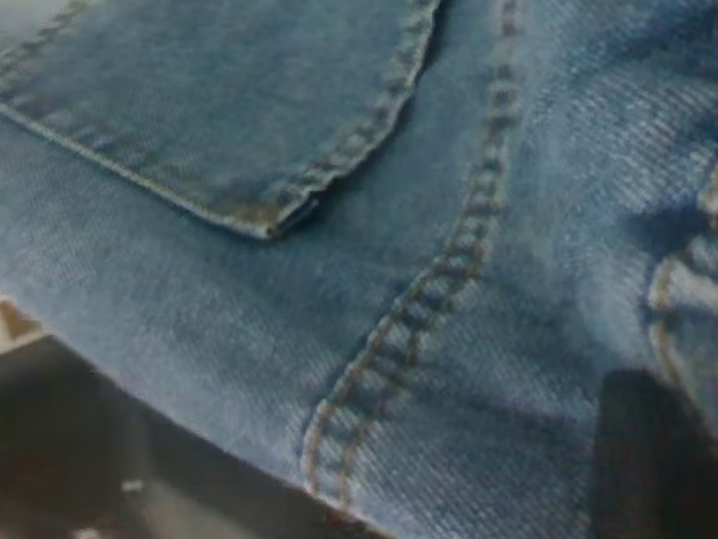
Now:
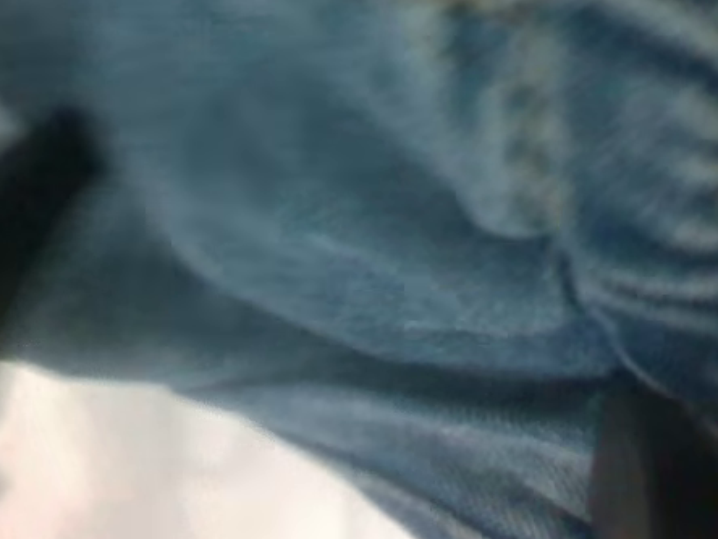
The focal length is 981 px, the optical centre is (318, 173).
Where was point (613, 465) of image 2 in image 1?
on the gripper
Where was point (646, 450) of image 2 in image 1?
on the gripper
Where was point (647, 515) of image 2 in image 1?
on the gripper
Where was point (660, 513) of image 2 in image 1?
on the gripper
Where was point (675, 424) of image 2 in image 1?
on the gripper
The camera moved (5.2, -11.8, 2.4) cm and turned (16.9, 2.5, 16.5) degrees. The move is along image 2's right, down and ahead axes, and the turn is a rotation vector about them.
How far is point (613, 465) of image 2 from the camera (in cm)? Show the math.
In image 1: it moves with the camera, so can't triangulate
Depth ≈ 11.6 cm
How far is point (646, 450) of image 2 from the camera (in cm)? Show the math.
In image 1: it moves with the camera, so can't triangulate
Depth ≈ 10.3 cm
